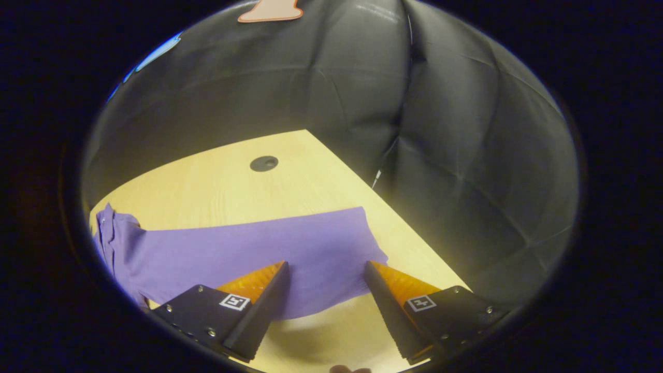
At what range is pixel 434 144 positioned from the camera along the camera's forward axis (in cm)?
42.9

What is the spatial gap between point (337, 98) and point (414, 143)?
297 mm

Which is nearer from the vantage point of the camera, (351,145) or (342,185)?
(342,185)

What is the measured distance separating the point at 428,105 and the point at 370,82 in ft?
0.65

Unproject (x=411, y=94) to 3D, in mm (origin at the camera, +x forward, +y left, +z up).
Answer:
(417, -262, 361)

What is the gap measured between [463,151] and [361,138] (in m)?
0.34

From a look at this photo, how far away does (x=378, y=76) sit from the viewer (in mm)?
377

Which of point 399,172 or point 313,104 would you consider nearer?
point 313,104

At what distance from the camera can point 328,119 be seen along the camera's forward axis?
1.503 feet

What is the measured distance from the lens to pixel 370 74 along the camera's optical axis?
36.9 centimetres

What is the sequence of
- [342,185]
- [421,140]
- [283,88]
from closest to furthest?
[342,185], [283,88], [421,140]

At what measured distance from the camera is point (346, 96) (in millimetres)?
416

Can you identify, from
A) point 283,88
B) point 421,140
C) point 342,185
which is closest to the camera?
point 342,185

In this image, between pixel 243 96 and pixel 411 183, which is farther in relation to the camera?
pixel 411 183

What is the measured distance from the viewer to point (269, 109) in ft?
1.21

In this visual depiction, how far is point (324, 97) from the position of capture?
15.82 inches

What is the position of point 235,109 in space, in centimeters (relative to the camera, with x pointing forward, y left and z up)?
(32.0, 24.5, 23.4)

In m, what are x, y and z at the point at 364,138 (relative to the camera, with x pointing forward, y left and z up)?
(0.551, -0.114, 0.208)

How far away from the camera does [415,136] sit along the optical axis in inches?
18.71

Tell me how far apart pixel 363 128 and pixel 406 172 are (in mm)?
226

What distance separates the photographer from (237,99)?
302mm

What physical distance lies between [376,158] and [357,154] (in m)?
0.10

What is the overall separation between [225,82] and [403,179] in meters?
0.64
